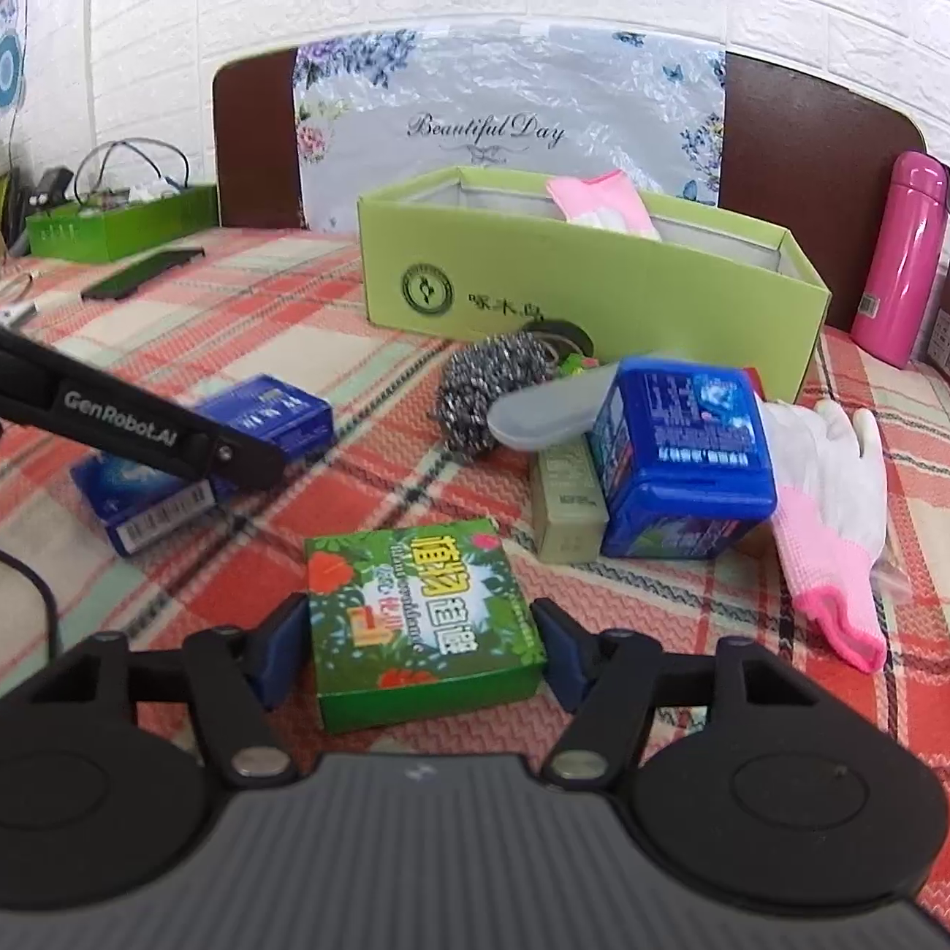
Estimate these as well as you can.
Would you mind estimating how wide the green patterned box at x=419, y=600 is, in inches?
approximately 2.1 in
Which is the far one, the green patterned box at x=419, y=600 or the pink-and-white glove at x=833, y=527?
the pink-and-white glove
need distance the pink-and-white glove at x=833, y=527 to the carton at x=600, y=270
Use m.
approximately 0.174 m
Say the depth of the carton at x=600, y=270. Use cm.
approximately 26.4 cm
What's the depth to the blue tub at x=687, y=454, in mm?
approximately 156 mm
